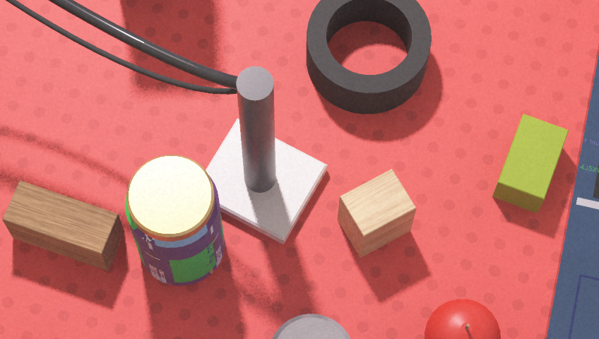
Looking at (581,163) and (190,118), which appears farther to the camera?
(581,163)

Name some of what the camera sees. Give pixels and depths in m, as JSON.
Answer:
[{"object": "box", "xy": [530, 163], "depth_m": 1.249}]

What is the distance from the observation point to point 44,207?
1.217 m

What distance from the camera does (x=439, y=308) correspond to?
1.199 metres

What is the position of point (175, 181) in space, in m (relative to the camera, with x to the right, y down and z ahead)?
(-0.097, 0.010, 1.137)

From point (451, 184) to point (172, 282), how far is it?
261 millimetres

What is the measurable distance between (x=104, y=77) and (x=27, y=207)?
0.161 metres

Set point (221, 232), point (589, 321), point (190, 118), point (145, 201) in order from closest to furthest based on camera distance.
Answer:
point (145, 201) < point (221, 232) < point (190, 118) < point (589, 321)

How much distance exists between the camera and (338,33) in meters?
1.333

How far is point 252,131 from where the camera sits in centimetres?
112.8

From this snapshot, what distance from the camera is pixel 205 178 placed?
1138 mm

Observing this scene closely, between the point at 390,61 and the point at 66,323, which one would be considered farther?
the point at 390,61

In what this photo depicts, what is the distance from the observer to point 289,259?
1.257 meters

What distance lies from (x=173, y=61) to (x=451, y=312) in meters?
0.307

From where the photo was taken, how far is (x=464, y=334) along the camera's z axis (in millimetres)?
1175

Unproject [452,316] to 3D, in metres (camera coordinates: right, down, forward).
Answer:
(0.125, 0.120, 1.184)

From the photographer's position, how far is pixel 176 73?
4.325 ft

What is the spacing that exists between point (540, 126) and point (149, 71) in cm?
34.5
